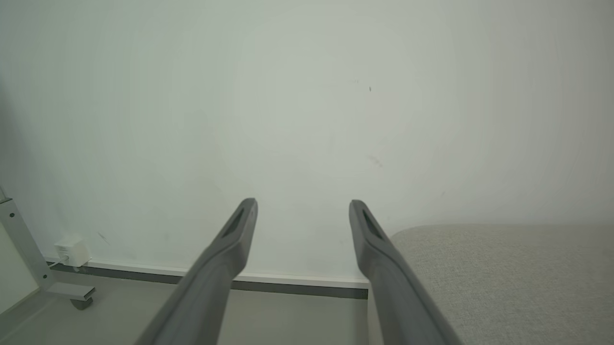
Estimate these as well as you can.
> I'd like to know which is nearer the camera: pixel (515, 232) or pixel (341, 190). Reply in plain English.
That would be pixel (515, 232).
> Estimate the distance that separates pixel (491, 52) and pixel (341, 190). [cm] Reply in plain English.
They're about 42.0 cm apart.
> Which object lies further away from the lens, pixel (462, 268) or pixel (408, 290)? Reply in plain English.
Pixel (462, 268) is further.
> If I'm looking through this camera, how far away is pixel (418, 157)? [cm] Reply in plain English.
53.7 cm or so.
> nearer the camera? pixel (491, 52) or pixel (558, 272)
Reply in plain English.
Pixel (558, 272), by the look of it.
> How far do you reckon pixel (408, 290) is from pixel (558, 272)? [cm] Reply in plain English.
37.9 cm
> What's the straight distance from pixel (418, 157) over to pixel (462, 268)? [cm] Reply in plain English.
Close to 28.6 cm.
